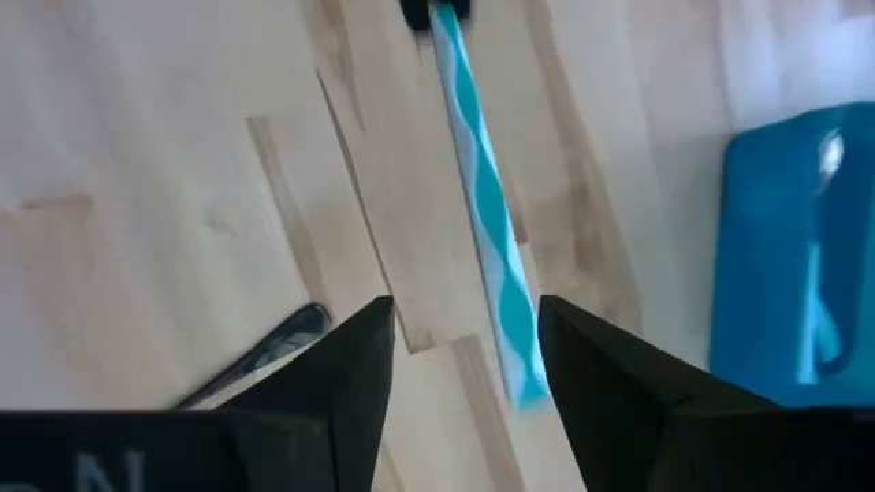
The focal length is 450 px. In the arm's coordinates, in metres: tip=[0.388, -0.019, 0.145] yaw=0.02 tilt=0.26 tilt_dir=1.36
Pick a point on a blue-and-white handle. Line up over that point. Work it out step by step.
Blue-and-white handle: pixel (512, 308)
Going straight down, the gripper lands at: (438, 247)
Gap right in the picture ≈ 0.014 m
Gap up in the picture ≈ -0.002 m
Picture right, in the arm's axes = (cos(yaw), sin(yaw)) = (cos(0.02), sin(0.02)) = (1.000, 0.020)
Picture up, in the arm's axes = (-sin(yaw), cos(yaw)) = (-0.020, 1.000)
Move = gap right × picture right + gap up × picture up = 0.014 × (1.000, 0.020) + (-0.002) × (-0.020, 1.000) = (0.014, -0.002) m
Goal = tip + move = (0.388, -0.019) + (0.014, -0.002) = (0.402, -0.021) m
Distance to move = √(0.014² + (-0.002)²) = 0.014 m
Lined up to begin with (within 0.02 m)? 0.014 < 0.02, so yes
